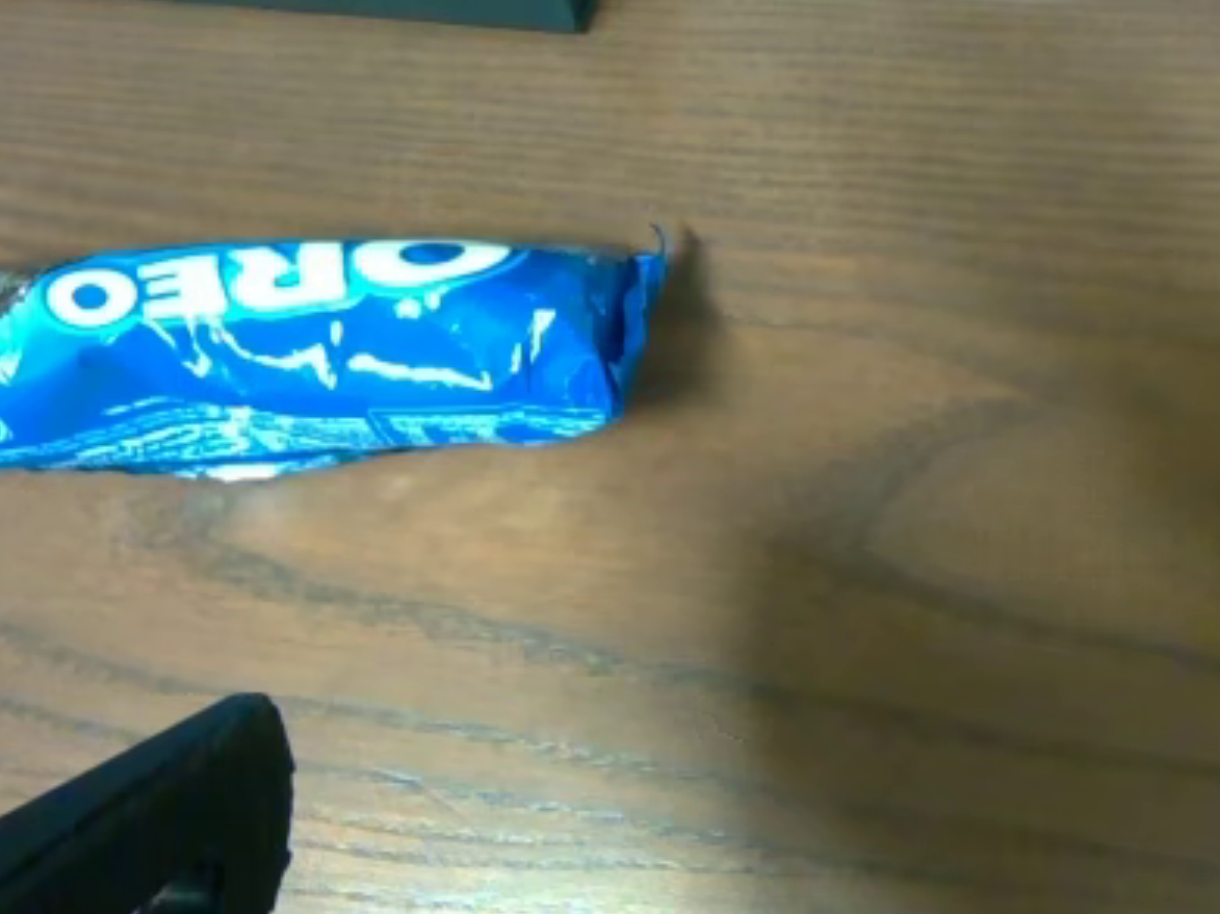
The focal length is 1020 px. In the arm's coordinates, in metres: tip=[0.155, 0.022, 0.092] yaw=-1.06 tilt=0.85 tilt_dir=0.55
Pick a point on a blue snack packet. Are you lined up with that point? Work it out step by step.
Blue snack packet: at (251, 360)
Spot straight below the gripper: (794, 813)
Gap right in the image ≈ -0.097 m
Gap up in the image ≈ 0.074 m
Image right, in the arm's axes = (cos(yaw), sin(yaw)) = (cos(-1.06), sin(-1.06)) = (0.489, -0.872)
Image up, in the arm's axes = (-sin(yaw), cos(yaw)) = (0.872, 0.489)
Move = gap right · image right + gap up · image up = -0.097 · (0.489, -0.872) + 0.074 · (0.872, 0.489) = (0.017, 0.121) m
Target = tip + move = (0.155, 0.022) + (0.017, 0.121) = (0.172, 0.143) m
Distance to move = √(0.017² + 0.121²) = 0.122 m
Lined up (within 0.02 m)? 0.122 ≥ 0.02, so no
